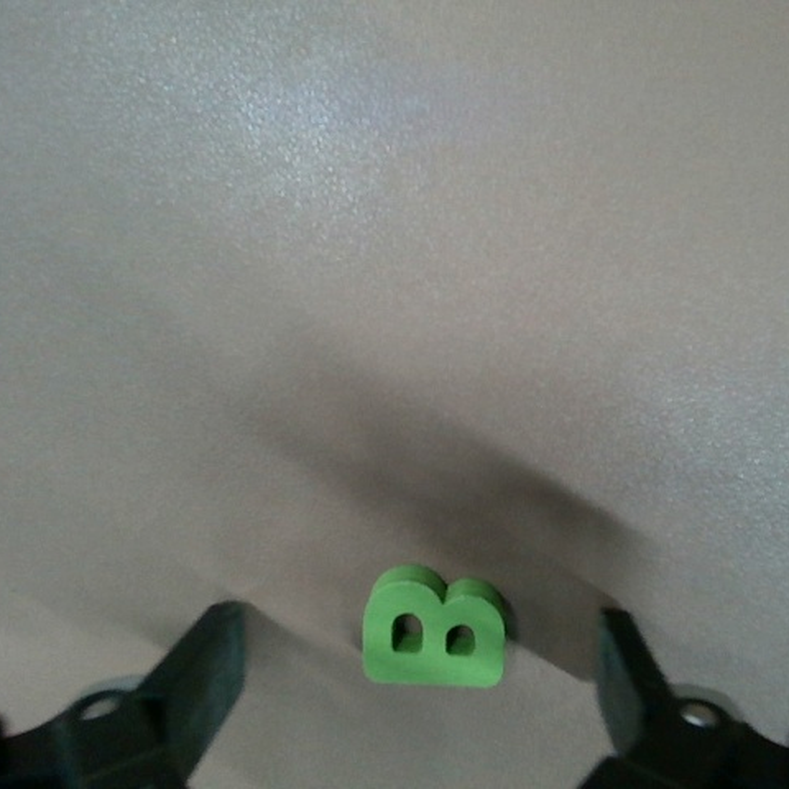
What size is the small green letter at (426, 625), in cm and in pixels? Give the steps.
Real size ≈ 3.1 cm
Edges: (363, 623), (505, 628)
Apparent size = √((505 − 363)² + (628 − 623)²) = 142 px
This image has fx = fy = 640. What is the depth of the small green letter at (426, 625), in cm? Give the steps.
Depth = focal length × real size / apparent size = 640 × 3.1 / 142 = 14.0 cm
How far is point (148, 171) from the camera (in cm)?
13.0
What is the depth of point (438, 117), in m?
0.127
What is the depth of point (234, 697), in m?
0.147
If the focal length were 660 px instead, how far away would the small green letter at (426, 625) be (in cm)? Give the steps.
Depth = focal length × real size / apparent size = 660 × 3.1 / 142 = 14.4 cm
